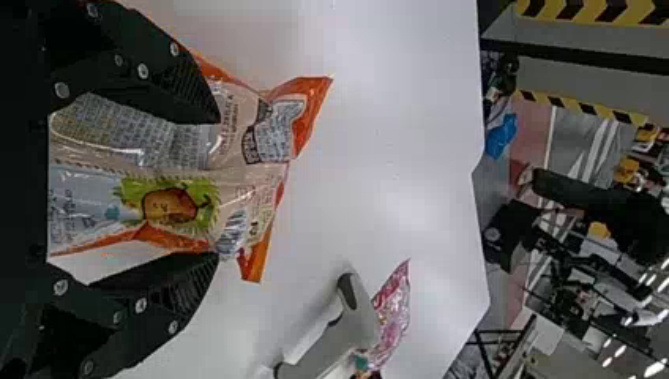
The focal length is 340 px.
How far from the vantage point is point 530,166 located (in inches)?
143.86

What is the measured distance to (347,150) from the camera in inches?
14.89

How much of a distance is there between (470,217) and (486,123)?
68.14 inches

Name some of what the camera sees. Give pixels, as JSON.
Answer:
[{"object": "pale boxed panel", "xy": [272, 130]}]

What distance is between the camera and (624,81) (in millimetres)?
1897

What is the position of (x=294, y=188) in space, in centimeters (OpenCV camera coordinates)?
(-4.1, 0.1, 34.7)

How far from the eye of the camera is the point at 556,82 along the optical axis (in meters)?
2.18

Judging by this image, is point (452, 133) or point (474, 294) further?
point (474, 294)

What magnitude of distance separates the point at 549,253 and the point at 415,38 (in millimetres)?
3494

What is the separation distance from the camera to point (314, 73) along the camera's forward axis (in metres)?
0.31

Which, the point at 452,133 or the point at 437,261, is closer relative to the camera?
the point at 452,133

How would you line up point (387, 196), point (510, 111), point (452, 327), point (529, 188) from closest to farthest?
point (387, 196) < point (452, 327) < point (510, 111) < point (529, 188)

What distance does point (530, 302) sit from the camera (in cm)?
743.8

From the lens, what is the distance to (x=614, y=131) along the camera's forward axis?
6667 millimetres

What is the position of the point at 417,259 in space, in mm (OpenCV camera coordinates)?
(173, 151, 717)

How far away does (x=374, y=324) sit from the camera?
0.45 meters

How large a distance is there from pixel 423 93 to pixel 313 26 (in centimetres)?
19.7

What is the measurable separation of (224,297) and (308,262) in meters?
0.11
